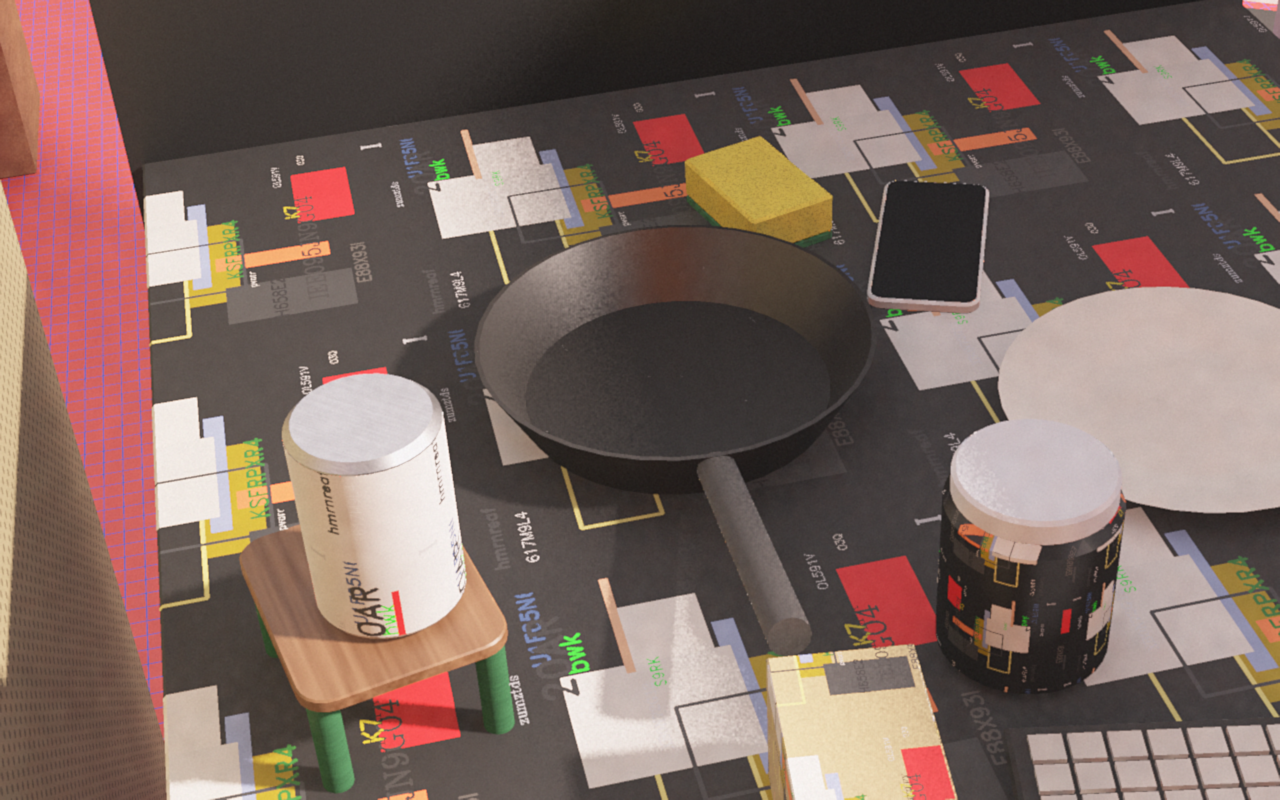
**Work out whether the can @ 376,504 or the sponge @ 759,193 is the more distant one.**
Of the can @ 376,504 and the sponge @ 759,193, the one with the larger depth is the sponge.

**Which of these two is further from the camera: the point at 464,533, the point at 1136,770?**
Comparing how far the point at 464,533 and the point at 1136,770 are from the camera, the farther is the point at 464,533.

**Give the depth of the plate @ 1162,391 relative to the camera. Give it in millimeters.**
Along the camera's viewing axis, the plate @ 1162,391 is 1162 mm out.

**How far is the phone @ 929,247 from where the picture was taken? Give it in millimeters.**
The depth of the phone @ 929,247 is 1290 mm.

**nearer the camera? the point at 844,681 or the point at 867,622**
Of the point at 844,681 and the point at 867,622, the shallower in depth is the point at 844,681.

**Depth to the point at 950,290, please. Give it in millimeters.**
Looking through the camera, the point at 950,290 is about 1249 mm away.

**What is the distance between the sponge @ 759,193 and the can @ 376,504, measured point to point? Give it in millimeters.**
Measured in 3D, the distance from the sponge @ 759,193 to the can @ 376,504 is 502 mm.

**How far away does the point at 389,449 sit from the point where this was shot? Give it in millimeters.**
The z-distance from the camera to the point at 389,449 is 878 mm.

